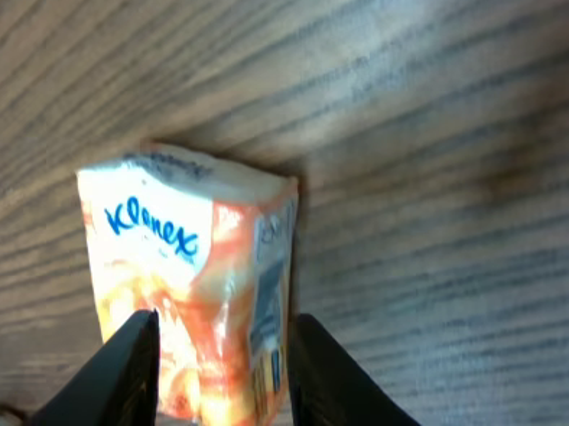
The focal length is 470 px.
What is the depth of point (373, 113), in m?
0.108
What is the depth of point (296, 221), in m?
0.126
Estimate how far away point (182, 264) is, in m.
0.107
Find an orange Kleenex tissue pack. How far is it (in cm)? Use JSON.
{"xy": [188, 214], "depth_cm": 10.3}
